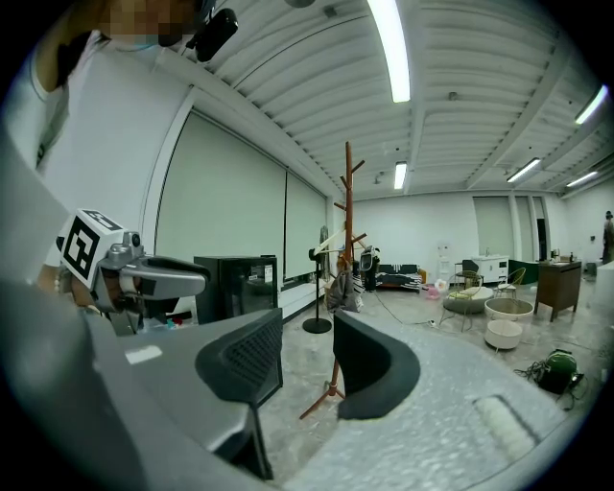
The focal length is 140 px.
Could you estimate how much farther pixel 394,251 is from the camera than pixel 278,110? (Unit: feet) 7.3 ft
Could you estimate how much farther pixel 309,312 is from the camera than pixel 252,247? (Unit: feet) 1.8 ft
Could you estimate how much farther pixel 243,136 is from the camera than pixel 190,134? (Unit: feet) 1.8 ft
Tell me how far into the scene pixel 324,116 sits, measured from the camera. (Unit: feet) 5.3 ft
Straight-line distance, pixel 252,247 to pixel 394,251? (Unit: feet) 12.2 ft
